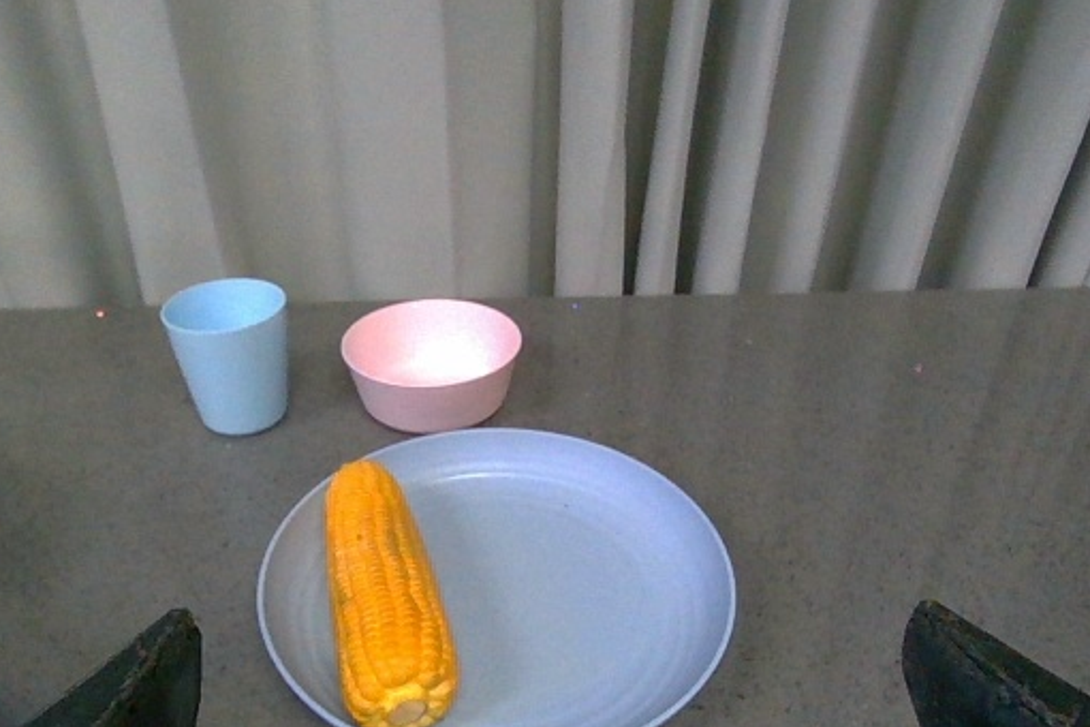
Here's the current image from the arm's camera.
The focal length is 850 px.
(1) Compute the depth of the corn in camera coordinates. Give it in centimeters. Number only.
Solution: 33.8
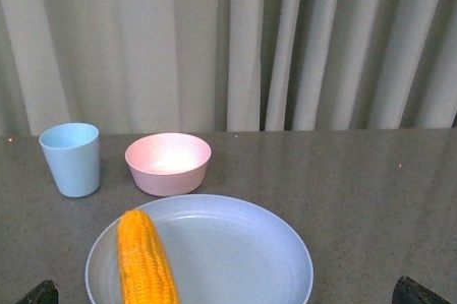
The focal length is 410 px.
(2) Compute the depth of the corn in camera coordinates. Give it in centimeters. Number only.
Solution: 33.9
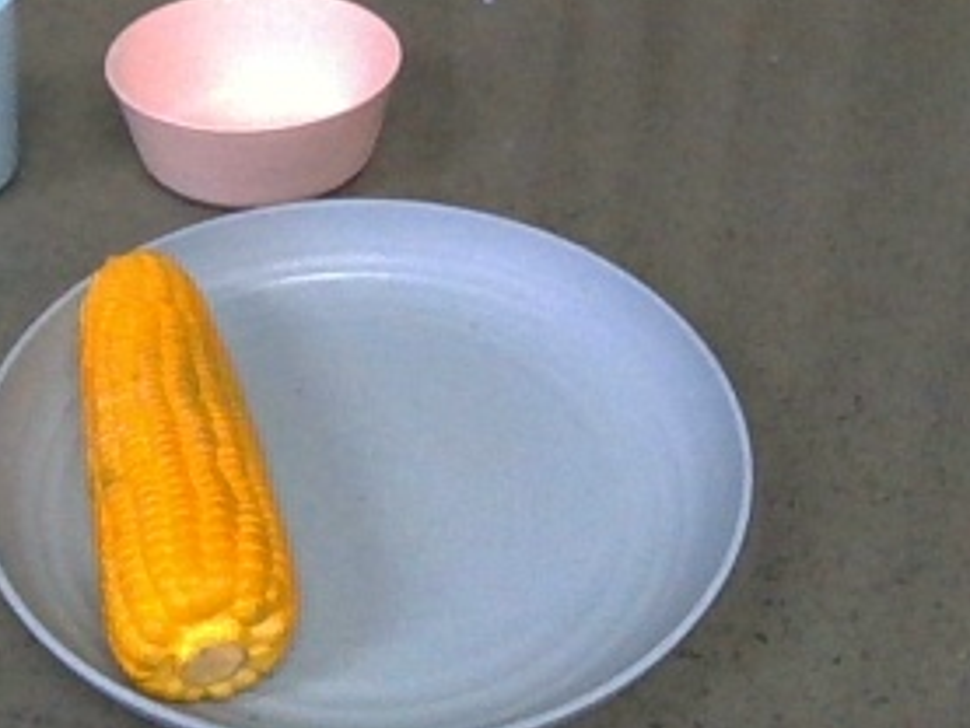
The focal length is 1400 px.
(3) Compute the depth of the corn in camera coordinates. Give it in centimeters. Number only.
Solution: 33.9
